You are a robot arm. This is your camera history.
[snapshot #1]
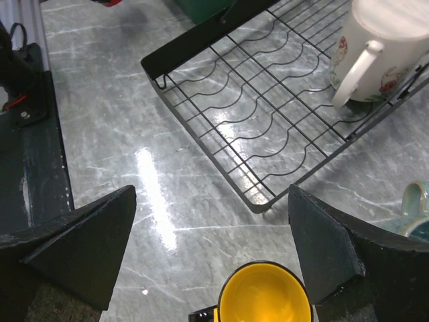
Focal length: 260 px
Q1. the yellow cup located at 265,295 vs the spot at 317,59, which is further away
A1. The spot at 317,59.

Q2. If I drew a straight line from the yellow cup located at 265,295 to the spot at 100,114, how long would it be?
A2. 38.8 cm.

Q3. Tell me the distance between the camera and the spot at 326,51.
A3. 44.7 cm.

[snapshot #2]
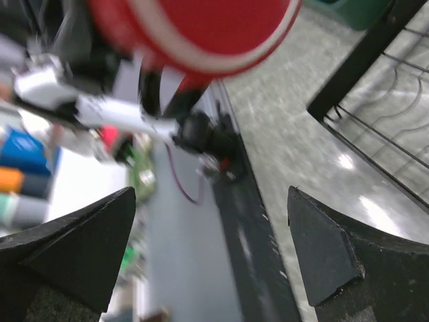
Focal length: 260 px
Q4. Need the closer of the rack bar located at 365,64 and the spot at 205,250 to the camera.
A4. The rack bar located at 365,64.

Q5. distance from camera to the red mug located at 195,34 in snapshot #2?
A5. 9.2 cm.

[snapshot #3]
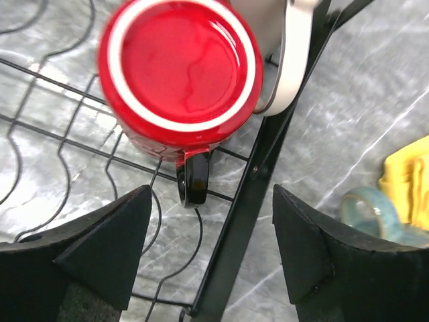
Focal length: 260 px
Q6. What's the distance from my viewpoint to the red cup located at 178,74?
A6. 12.6 cm.

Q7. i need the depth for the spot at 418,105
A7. 29.8 cm.

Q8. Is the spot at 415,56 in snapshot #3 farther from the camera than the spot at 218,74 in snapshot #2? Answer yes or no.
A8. Yes.

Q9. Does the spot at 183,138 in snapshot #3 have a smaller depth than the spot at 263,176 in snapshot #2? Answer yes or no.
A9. Yes.

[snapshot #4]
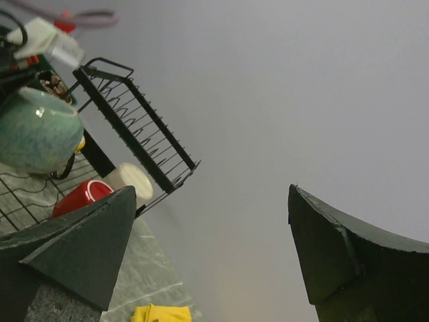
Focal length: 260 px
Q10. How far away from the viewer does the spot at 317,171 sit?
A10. 65.7 cm.

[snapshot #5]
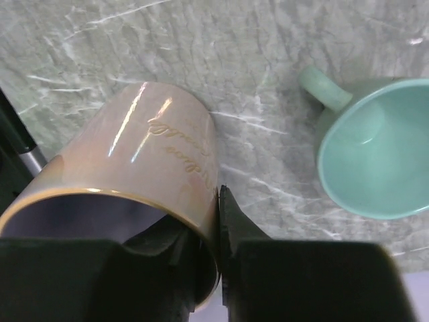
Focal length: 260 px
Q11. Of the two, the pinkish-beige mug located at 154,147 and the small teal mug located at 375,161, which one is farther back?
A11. The small teal mug.

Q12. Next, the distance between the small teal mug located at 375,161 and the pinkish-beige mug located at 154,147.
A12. 15.9 cm.

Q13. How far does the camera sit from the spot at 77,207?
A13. 13.6 cm.

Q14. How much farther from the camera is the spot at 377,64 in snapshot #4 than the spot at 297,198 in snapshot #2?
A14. 49.0 cm.

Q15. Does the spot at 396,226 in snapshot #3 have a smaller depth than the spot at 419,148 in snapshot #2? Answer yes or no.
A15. Yes.

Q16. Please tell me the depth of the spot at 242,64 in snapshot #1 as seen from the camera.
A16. 46.1 cm.

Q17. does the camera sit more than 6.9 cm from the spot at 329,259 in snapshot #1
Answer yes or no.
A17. Yes.

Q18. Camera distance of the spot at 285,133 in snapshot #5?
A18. 20.3 cm.

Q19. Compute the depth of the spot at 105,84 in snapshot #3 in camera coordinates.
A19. 11.8 cm.

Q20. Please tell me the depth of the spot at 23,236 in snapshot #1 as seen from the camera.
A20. 7.7 cm.

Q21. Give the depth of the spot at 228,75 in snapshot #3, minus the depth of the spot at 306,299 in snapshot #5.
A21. 10.1 cm.

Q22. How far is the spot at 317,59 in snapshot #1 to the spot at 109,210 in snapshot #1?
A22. 43.8 cm.

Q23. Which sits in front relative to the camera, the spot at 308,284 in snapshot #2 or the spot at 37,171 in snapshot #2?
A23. The spot at 308,284 in snapshot #2.

